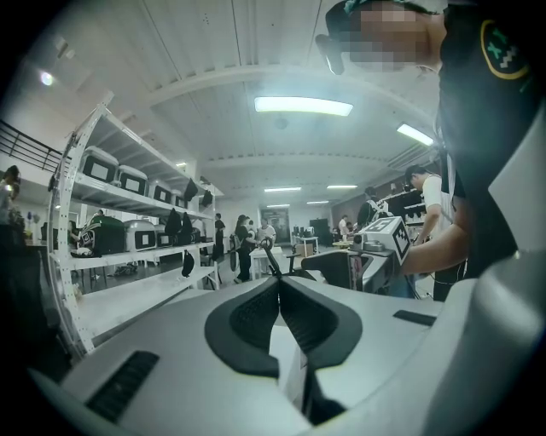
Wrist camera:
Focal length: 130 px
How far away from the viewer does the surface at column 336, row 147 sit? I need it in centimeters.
259.8 cm
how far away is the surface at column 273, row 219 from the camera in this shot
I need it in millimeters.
5202 mm
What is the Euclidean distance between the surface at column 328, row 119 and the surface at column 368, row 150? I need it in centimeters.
165.5 cm
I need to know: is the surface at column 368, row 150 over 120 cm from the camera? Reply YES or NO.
YES
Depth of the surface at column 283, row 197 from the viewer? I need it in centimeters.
514.1 cm
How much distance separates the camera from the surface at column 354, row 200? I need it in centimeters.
480.0 cm
